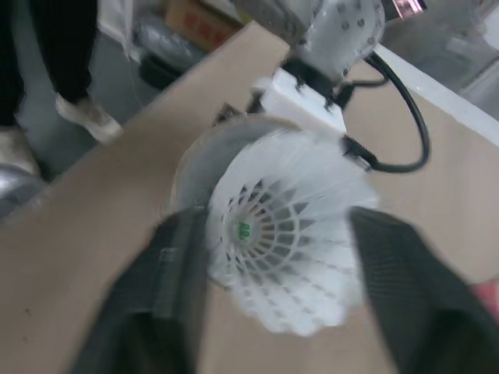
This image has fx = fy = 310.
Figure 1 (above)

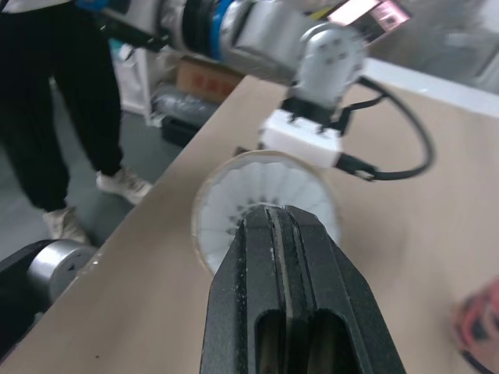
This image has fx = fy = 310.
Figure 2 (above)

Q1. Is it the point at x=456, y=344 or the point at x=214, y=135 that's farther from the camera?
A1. the point at x=214, y=135

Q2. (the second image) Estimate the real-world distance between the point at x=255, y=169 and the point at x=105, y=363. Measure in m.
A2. 0.17 meters

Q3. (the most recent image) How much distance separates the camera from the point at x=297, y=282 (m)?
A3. 0.06 meters

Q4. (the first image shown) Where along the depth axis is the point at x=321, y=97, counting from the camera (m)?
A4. 0.19 meters

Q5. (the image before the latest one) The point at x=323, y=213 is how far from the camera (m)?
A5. 0.13 meters

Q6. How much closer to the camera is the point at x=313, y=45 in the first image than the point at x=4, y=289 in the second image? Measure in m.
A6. 0.13 meters

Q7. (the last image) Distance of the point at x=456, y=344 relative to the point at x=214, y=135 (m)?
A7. 0.32 meters

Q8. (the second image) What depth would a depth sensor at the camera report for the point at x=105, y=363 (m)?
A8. 0.20 meters

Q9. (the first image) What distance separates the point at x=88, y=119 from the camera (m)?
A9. 1.10 meters

